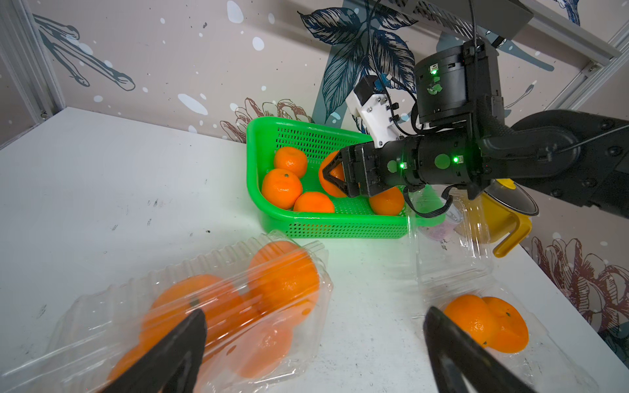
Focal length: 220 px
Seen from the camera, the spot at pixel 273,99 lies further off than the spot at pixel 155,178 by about 141 mm.
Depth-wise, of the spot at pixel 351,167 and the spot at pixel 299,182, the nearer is the spot at pixel 351,167.
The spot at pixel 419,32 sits 486 mm from the camera.
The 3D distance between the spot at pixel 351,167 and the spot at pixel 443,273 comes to 315 mm.
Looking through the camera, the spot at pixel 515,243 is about 465 mm away.
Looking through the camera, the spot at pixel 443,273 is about 446 mm away.
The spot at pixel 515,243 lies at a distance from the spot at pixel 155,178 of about 722 mm.
